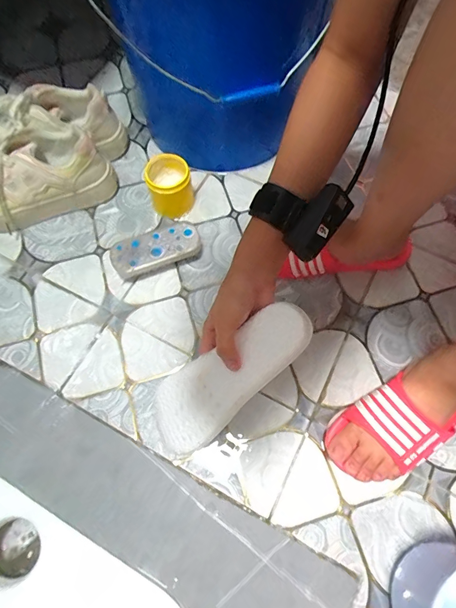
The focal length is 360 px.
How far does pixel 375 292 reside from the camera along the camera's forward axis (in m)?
0.522

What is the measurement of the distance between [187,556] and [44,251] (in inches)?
17.82

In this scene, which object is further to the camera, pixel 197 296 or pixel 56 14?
pixel 56 14

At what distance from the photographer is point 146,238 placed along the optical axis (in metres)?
0.517

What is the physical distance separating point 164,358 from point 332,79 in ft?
1.208

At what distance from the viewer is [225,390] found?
363 mm

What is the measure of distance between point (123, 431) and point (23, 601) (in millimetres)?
294

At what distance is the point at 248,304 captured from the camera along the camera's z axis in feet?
1.163

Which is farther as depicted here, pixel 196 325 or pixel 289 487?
pixel 196 325

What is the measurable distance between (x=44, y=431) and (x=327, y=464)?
1.157ft

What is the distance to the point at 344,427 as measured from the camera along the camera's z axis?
434 mm

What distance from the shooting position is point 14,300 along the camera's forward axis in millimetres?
521

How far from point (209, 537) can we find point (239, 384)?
19.5cm

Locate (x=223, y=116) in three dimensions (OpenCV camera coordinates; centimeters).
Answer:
(-0.7, -27.2, 52.5)

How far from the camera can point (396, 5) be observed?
0.283m

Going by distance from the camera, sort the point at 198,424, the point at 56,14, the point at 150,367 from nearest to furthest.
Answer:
the point at 198,424 < the point at 150,367 < the point at 56,14

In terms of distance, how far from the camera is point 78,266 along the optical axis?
0.542 m

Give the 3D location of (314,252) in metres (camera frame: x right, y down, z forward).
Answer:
(0.077, -0.046, 0.323)

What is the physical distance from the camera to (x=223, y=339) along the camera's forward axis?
34.6 centimetres

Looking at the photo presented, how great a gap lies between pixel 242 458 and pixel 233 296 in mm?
212

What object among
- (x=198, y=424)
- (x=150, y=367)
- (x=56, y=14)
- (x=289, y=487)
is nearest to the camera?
(x=198, y=424)

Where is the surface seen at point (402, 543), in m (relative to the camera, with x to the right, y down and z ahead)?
(0.196, 0.268, 0.406)

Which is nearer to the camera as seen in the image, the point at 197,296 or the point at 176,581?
the point at 176,581
